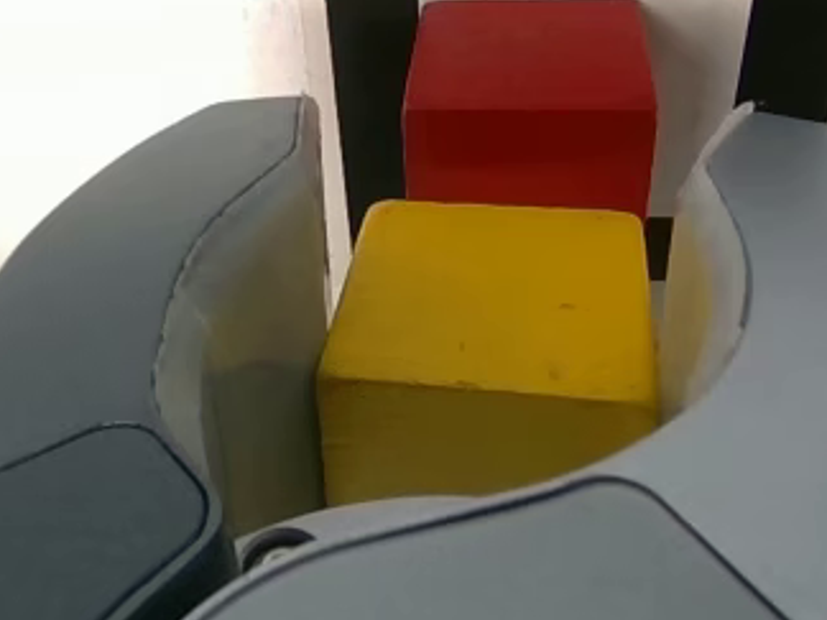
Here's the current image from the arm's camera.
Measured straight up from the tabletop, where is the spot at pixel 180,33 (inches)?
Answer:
0.0 inches.
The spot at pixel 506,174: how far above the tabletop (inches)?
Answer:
1.6 inches.
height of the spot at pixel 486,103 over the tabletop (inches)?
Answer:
1.5 inches.
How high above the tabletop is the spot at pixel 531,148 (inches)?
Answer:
1.6 inches.
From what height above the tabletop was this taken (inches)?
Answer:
6.9 inches.
